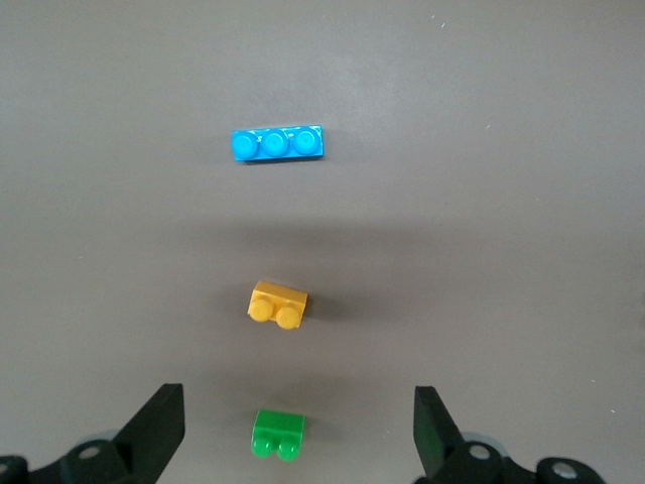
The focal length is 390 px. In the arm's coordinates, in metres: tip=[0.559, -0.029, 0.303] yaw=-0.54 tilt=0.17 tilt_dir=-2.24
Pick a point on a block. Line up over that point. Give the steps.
Block: at (294, 141)
Where the gripper would land: (322, 232)
Offset right in the image ≈ -0.026 m
Offset up in the image ≈ 0.105 m
Image right, in the arm's axes = (cos(yaw), sin(yaw)) = (cos(-0.54), sin(-0.54)) = (0.858, -0.514)
Image up, in the arm's axes = (-sin(yaw), cos(yaw)) = (0.514, 0.858)
Move = offset right × image right + offset up × image up = -0.026 × (0.858, -0.514) + 0.105 × (0.514, 0.858) = (0.032, 0.103) m
Goal = tip + move = (0.559, -0.029) + (0.032, 0.103) = (0.591, 0.074) m
Length of the move = √(0.032² + 0.103²) = 0.108 m
Lined up already (within 0.02 m)? 0.108 ≥ 0.02, so no
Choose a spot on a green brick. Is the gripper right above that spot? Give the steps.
Green brick: at (278, 431)
Where the gripper would land: (322, 232)
Offset right in the image ≈ -0.060 m
Offset up in the image ≈ -0.247 m
Image right, in the arm's axes = (cos(yaw), sin(yaw)) = (cos(-0.54), sin(-0.54)) = (0.858, -0.514)
Image up, in the arm's axes = (-sin(yaw), cos(yaw)) = (0.514, 0.858)
Move = offset right × image right + offset up × image up = -0.060 × (0.858, -0.514) + (-0.247) × (0.514, 0.858) = (-0.178, -0.181) m
Goal = tip + move = (0.559, -0.029) + (-0.178, -0.181) = (0.381, -0.210) m
Length of the move = √((-0.178)² + (-0.181)²) = 0.254 m
Lined up (within 0.02 m)? 0.254 ≥ 0.02, so no
